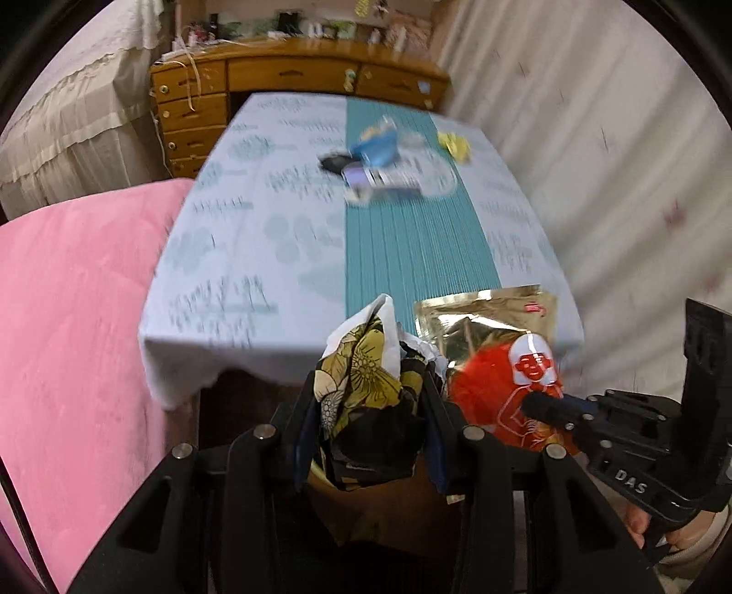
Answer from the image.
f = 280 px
Operator: I need the actual distance from the dark-and-white printed wrapper at [380, 181] to the spot at [165, 227], not the on-screen one. Answer in cm. Digits only.
Robot: 42.0
Operator: Quick one: depth of the blue packet at [375, 146], in cm? Digits only.
Robot: 41.5
Operator: So how far is the blue packet at [375, 146] from the crumpled black-and-yellow floral wrapper at [366, 389], in cm? Digits only.
Robot: 44.2
Operator: Estimate how far from the lens the table at [256, 256] is. Answer in cm. Digits only.
Robot: 31.8
Operator: What's the range from the camera to the wooden dresser at [293, 78], in cm? Digits only.
Robot: 74.7
Operator: Could you check which is nearer to the camera, the yellow scrap at [453, 144] or the crumpled black-and-yellow floral wrapper at [366, 389]?
Robot: crumpled black-and-yellow floral wrapper
Operator: Given 20 centimetres, is the patterned pale-blue cloth at [229, 274] nearer the camera than that? Answer yes or no.
Robot: no
Operator: Is the teal runner at [403, 247] more distant from the camera than 20 centimetres? Answer yes or no.
Robot: yes
